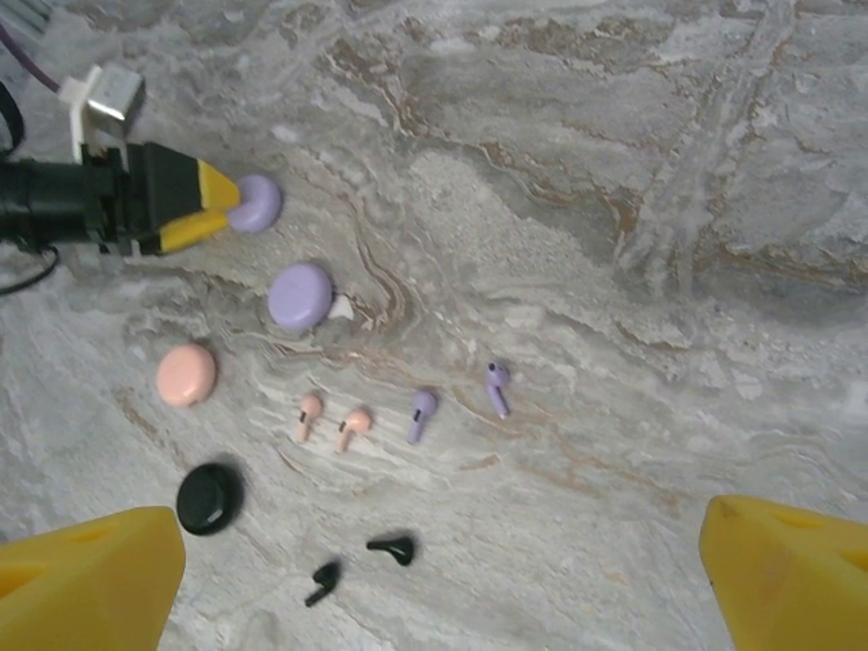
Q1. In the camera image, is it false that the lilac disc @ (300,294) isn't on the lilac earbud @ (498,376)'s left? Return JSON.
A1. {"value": "yes"}

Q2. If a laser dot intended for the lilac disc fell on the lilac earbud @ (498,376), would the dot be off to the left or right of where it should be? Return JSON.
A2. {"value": "right"}

